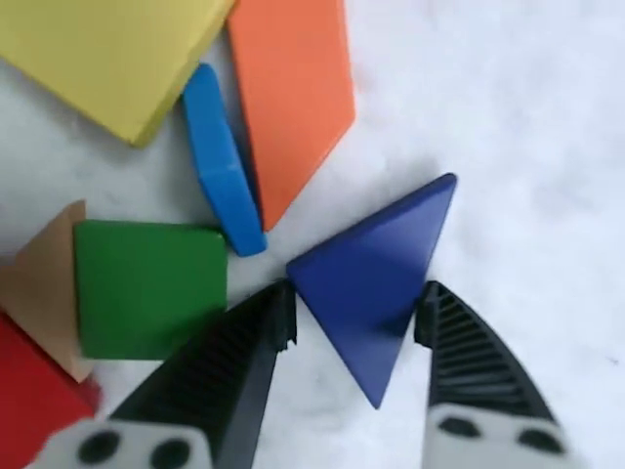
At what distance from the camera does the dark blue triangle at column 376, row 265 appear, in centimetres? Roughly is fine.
~11 centimetres
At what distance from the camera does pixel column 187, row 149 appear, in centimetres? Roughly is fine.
~11 centimetres
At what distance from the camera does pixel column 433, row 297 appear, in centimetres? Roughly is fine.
~11 centimetres
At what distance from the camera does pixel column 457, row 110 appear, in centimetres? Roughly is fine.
~11 centimetres
